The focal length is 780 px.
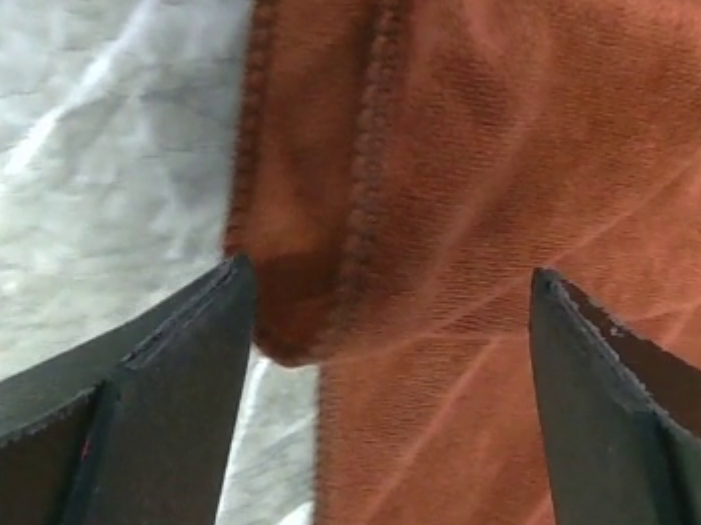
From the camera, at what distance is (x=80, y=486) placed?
82mm

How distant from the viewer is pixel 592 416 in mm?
96

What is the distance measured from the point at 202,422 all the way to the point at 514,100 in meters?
0.089

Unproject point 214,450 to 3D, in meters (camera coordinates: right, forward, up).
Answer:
(-0.021, 0.130, -0.029)

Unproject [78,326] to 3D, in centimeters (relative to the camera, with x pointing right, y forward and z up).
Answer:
(-6.2, 18.6, -1.4)

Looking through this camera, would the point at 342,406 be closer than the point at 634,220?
No

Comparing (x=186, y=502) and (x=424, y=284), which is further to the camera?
(x=424, y=284)

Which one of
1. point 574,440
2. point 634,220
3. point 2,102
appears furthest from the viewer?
point 634,220

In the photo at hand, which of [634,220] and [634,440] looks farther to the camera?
[634,220]

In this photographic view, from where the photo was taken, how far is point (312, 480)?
0.238 meters

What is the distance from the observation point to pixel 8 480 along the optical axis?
68mm

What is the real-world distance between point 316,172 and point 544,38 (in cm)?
5.7

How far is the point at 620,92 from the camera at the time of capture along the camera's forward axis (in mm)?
164

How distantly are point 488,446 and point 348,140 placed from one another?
123mm

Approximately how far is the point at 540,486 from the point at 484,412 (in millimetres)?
44

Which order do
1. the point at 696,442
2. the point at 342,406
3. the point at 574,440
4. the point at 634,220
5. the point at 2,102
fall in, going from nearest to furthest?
1. the point at 696,442
2. the point at 574,440
3. the point at 2,102
4. the point at 634,220
5. the point at 342,406

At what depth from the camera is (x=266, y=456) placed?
0.227 meters

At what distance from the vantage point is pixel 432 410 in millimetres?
231

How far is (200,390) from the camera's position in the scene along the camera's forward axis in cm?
12.0

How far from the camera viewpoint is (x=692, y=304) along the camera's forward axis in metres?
0.225

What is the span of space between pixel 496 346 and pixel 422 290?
58mm

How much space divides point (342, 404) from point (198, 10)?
0.114 metres

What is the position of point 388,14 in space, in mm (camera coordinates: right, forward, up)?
(8, 154, 50)
